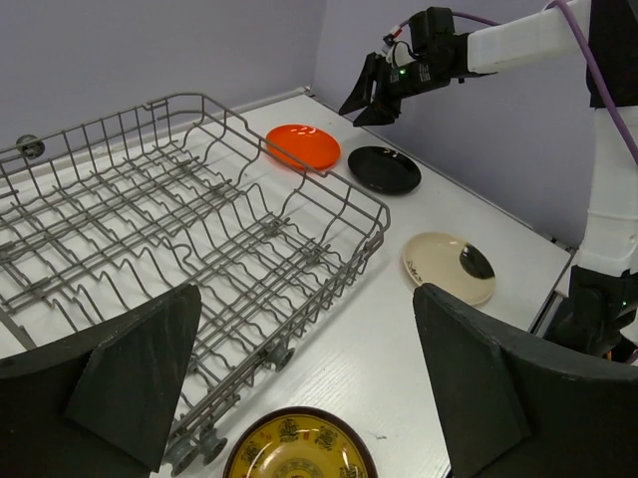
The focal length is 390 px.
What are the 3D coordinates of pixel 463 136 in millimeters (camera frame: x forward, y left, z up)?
(813, -296, 225)

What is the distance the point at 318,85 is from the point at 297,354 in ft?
2.517

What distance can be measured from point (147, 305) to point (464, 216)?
72.5 centimetres

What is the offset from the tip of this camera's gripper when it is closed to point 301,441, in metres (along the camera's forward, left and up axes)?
(0.230, 0.014, -0.178)

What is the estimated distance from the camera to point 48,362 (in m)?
0.072

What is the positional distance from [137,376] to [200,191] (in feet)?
1.914

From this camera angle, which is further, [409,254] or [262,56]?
[262,56]

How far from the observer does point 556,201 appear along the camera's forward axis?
0.738 m

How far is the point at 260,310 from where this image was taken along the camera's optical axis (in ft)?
1.675

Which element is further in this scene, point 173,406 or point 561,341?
point 561,341

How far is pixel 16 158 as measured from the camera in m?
0.520

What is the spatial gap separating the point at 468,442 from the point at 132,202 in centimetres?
60.5

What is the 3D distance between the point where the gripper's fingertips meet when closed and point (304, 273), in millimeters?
423

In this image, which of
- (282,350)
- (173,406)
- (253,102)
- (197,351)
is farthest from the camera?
(253,102)

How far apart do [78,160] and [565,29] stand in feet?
2.339

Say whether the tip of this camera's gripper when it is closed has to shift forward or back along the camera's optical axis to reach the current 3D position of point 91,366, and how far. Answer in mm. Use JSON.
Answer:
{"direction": "back", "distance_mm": 72}

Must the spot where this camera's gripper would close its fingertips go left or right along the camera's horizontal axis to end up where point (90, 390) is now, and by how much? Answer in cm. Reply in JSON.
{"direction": "left", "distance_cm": 4.1}

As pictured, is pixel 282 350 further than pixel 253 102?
No

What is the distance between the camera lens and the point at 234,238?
0.585m

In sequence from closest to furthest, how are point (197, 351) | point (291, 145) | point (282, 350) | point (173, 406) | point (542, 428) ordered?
point (542, 428) → point (173, 406) → point (282, 350) → point (197, 351) → point (291, 145)

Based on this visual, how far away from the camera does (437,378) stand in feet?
0.395

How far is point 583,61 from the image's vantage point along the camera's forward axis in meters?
0.624

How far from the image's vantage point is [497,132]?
76.2 cm

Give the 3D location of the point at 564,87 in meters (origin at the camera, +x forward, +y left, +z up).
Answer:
(0.656, -0.414, 0.268)

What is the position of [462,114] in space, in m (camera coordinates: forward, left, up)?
(0.795, -0.287, 0.267)

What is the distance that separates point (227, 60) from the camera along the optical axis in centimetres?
76.0

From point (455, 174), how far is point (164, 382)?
84.2 cm
